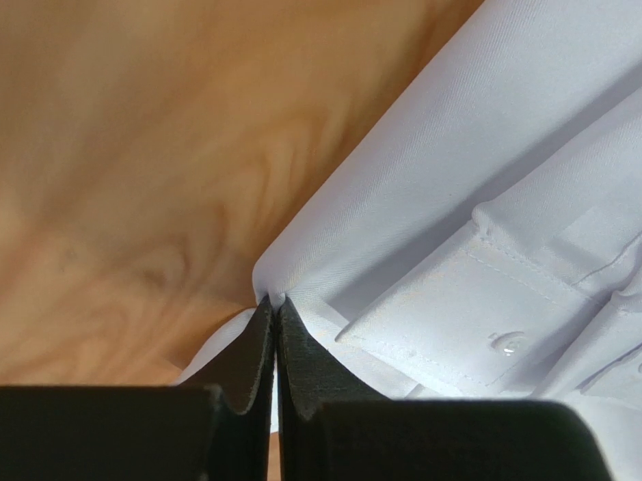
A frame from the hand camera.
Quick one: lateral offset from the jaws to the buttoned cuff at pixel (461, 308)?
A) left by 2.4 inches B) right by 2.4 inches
B
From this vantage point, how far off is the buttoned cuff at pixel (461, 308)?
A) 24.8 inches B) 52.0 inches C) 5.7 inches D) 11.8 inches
C
